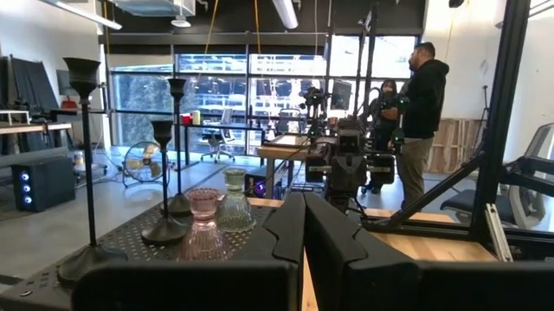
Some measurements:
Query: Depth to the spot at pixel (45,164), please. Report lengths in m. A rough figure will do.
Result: Its depth is about 2.82 meters.
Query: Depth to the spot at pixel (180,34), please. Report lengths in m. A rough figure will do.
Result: Its depth is about 4.72 meters.
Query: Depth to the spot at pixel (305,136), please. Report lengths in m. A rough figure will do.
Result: Its depth is about 2.54 meters.
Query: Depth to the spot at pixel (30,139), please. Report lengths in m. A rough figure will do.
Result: Its depth is about 3.16 meters.
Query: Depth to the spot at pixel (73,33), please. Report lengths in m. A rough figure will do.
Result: Its depth is about 4.46 meters.
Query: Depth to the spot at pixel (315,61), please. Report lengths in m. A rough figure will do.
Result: Its depth is about 4.49 meters.
